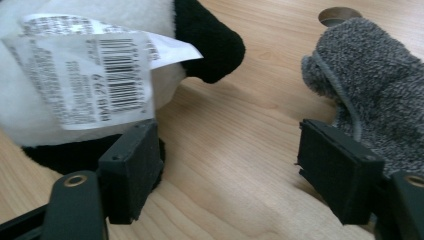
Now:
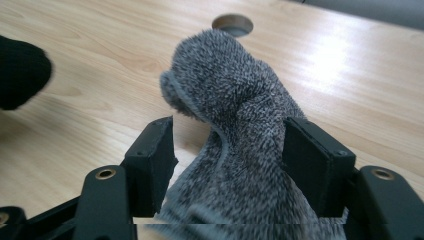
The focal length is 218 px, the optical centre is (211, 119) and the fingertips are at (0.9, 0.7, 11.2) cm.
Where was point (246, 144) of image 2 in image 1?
[395, 118]
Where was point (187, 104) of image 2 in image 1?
[332, 83]
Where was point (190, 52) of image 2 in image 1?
[341, 37]
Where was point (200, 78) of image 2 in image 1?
[349, 60]
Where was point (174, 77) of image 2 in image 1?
[322, 59]
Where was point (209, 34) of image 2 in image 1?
[358, 22]
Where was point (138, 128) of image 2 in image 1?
[263, 106]
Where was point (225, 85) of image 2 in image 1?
[376, 66]
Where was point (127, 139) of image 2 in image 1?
[257, 115]
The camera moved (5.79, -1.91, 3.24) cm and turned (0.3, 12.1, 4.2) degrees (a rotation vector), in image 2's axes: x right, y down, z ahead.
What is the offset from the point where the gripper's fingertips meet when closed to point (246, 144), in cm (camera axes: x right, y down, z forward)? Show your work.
Same point in image 1: (395, 118)
Lens distortion: small
With the camera's turn undone = (395, 118) rotated by (-0.3, -12.1, -4.2) degrees = (327, 109)
Shift in x = 327 − 246 = 81 px
Pixels from centre = 327 − 211 = 116 px
Depth = (focal length × move right − pixels from centre × move ahead) ÷ shift = (218 × 5.79 − 116 × 3.24) ÷ 81 = (1262.22 − 375.84) ÷ 81 = 886.38 ÷ 81 = 10.9 cm
Right of the camera = (x − centre x) × depth ÷ focal length = (246 − 211) × 10.9 ÷ 218 = 1.8 cm
Down from the camera = (y − centre y) × depth ÷ focal length = (144 − 119) × 10.9 ÷ 218 = 1.2 cm
Offset = (right, down, depth) − fingertips = (1.8, 1.2, 10.9) − (0.9, 0.7, 11.2) = (0.9, 0.5, -0.3) cm
Between the fingers? yes
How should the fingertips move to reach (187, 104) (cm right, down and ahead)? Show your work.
Same point in image 1: (332, 83)
Lens distortion: small
With the camera's turn undone = (332, 83) rotated by (-0.3, -12.1, -4.2) degrees = (275, 81)
Shift in x = 275 − 187 = 88 px
Pixels from centre = 275 − 211 = 64 px
Depth = (focal length × move right − pixels from centre × move ahead) ÷ shift = (218 × 5.79 − 64 × 3.24) ÷ 88 = (1262.22 − 207.36) ÷ 88 = 1054.86 ÷ 88 = 12.0 cm
Right of the camera = (x − centre x) × depth ÷ focal length = (187 − 211) × 12.0 ÷ 218 = -1.3 cm
Down from the camera = (y − centre y) × depth ÷ focal length = (104 − 119) × 12.0 ÷ 218 = -0.8 cm
Offset = (right, down, depth) − fingertips = (-1.3, -0.8, 12.0) − (0.9, 0.7, 11.2) = (-2.2, -1.5, 0.8) cm
Between the fingers? maybe
